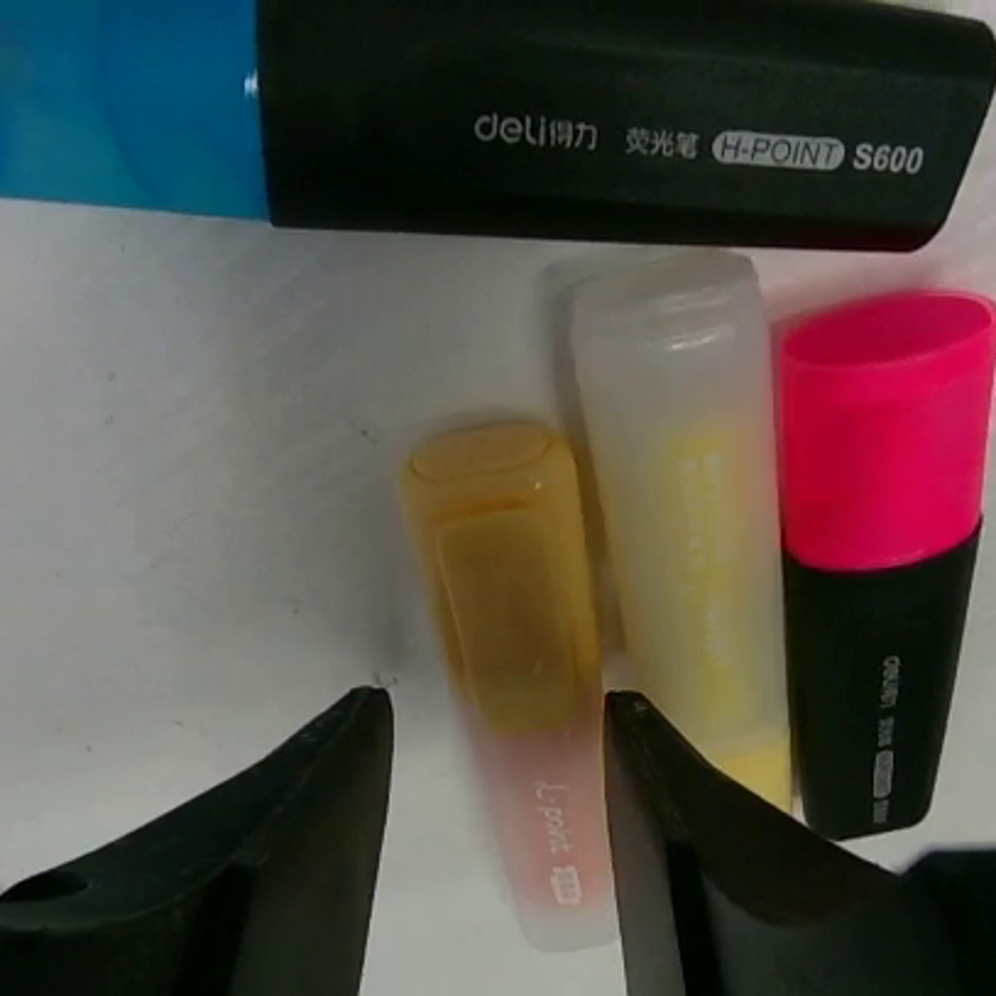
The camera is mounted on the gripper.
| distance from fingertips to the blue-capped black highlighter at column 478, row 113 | 3.4 inches |
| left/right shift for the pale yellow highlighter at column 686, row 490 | right: 1.0 inches |
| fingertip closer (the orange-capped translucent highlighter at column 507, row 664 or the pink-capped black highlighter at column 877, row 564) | the orange-capped translucent highlighter |
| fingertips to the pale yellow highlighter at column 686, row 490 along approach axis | 0.3 inches |
